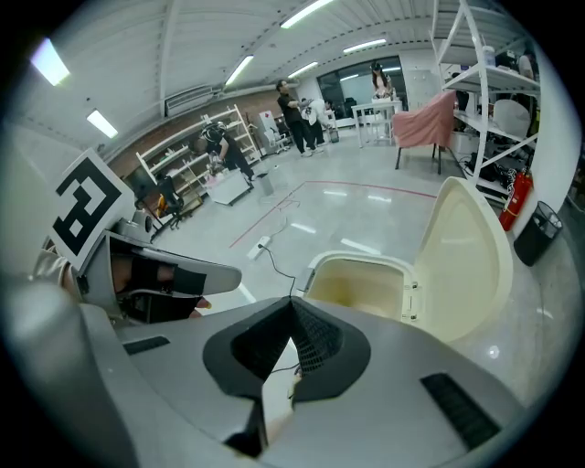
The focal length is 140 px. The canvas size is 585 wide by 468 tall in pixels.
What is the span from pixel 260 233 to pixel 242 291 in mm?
545

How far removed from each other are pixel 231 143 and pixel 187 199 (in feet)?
6.939

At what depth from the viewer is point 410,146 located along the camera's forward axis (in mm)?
1069

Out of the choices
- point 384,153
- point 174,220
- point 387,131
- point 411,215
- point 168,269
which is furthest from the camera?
point 174,220

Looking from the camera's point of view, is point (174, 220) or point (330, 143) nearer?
point (174, 220)

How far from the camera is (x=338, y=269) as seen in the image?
0.378m

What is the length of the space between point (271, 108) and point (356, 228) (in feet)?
18.145

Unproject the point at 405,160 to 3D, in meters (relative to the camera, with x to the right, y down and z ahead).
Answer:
(1.423, -0.916, 1.369)

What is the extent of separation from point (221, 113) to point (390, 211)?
15.062 ft

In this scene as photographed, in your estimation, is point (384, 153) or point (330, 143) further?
point (330, 143)

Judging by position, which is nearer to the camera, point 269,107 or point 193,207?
point 193,207

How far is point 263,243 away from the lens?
3.462 feet

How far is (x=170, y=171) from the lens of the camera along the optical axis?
262.2 cm

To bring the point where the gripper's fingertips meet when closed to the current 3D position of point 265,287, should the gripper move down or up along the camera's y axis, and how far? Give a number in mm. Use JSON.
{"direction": "down", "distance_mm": 283}

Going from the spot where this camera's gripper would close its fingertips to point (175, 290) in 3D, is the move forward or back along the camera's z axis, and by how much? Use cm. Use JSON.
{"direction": "back", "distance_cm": 2.2}

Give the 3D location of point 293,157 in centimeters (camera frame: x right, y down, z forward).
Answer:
(0.3, -171.5, 296.6)

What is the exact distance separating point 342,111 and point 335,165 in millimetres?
4666

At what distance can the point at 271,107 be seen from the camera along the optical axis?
397.9 cm

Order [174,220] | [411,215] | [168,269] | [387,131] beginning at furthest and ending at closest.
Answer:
[174,220], [387,131], [411,215], [168,269]

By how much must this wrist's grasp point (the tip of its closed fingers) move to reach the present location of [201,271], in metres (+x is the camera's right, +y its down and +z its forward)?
(-0.070, -0.020, -0.006)

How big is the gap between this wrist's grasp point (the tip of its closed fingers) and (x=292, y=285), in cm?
69.2

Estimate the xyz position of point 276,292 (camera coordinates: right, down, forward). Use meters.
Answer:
(-0.098, 0.347, 0.749)

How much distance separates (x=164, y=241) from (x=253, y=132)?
4.156 metres

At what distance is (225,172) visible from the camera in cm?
196.7

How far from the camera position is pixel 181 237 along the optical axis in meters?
1.970

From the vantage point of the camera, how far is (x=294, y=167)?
235.5cm

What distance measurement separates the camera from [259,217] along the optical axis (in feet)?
4.783
